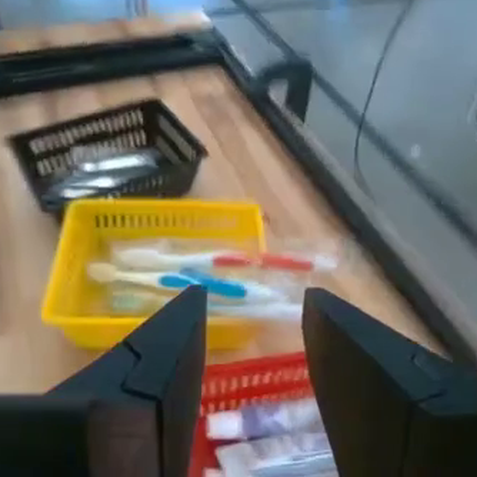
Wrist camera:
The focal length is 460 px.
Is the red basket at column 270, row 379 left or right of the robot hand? Right for the red basket at column 270, row 379.
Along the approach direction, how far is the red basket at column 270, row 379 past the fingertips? The red basket at column 270, row 379 is 0.148 meters ahead.
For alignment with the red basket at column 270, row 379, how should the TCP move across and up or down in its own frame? You'd move 0.021 meters right and 0.141 meters down.
